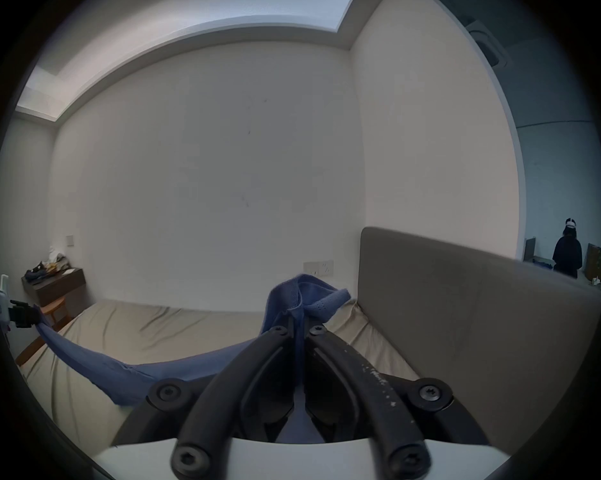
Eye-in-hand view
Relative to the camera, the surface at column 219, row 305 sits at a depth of 101 cm.
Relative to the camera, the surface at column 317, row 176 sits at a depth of 97 cm.
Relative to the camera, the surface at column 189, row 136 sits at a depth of 82 cm.
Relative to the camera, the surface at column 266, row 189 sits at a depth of 94 cm.
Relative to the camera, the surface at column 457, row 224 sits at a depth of 42 cm.
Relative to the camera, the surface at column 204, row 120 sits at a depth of 82 cm.
